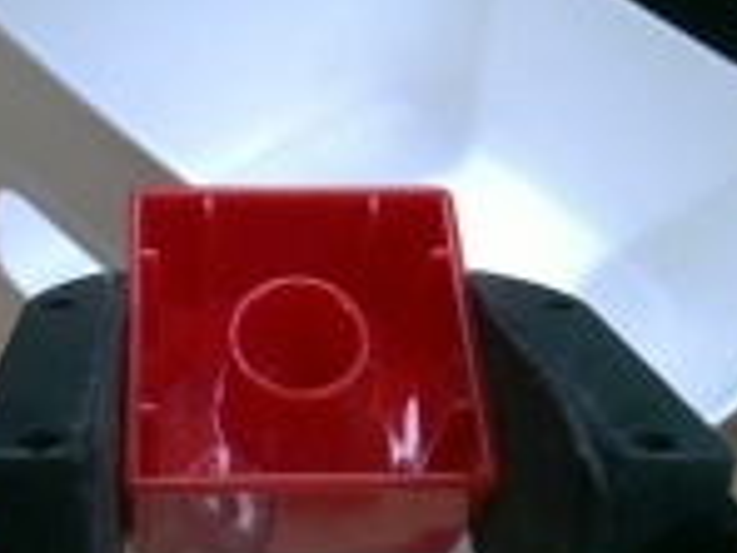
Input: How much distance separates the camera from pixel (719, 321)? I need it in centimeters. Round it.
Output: 39
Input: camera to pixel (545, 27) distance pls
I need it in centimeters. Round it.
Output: 41
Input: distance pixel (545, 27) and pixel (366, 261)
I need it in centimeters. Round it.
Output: 31
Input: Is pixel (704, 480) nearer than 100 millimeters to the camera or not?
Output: Yes
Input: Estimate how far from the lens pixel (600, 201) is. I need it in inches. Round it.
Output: 17
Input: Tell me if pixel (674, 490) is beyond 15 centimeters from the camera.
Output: No
